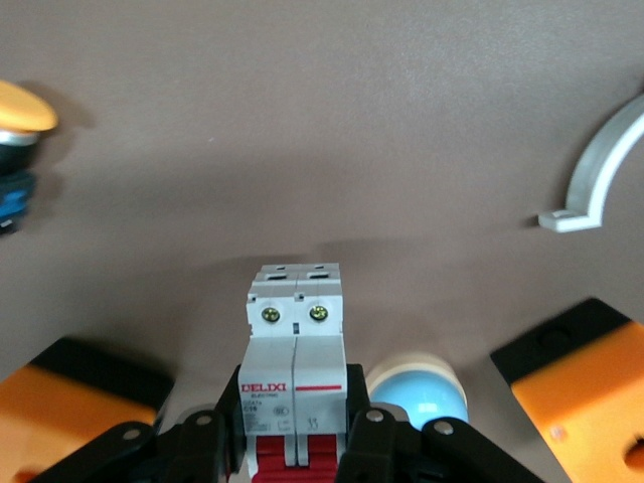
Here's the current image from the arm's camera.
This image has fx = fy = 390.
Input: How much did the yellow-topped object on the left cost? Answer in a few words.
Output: Can't tell from the photo
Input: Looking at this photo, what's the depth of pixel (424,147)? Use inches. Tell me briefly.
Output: Around 7.9 inches.
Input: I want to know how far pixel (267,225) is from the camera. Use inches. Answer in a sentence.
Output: Pixel (267,225) sits about 8.4 inches away.
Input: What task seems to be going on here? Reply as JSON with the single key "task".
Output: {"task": "gripping or handling a white circuit breaker with a gripper"}
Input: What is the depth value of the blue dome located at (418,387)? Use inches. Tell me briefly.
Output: 8.4 inches.
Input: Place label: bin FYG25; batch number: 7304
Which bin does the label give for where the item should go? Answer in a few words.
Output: Bin FYG25
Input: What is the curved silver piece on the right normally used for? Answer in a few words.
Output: Probably as a pull handle
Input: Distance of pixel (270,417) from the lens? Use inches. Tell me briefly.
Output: Estimated at 5.2 inches.
